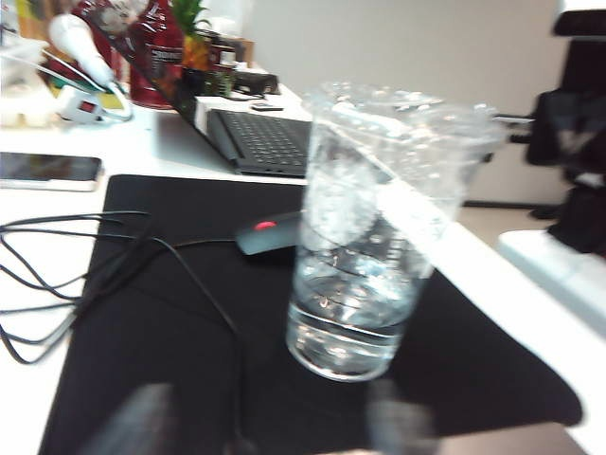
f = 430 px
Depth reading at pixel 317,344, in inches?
approx. 9.3 inches

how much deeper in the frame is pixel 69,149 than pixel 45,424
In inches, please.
approx. 12.4 inches

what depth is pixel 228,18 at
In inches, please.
approx. 56.8 inches

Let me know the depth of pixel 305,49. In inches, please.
approx. 82.4 inches

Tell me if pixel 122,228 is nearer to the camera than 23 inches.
yes

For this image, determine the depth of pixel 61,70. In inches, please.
approx. 27.1 inches

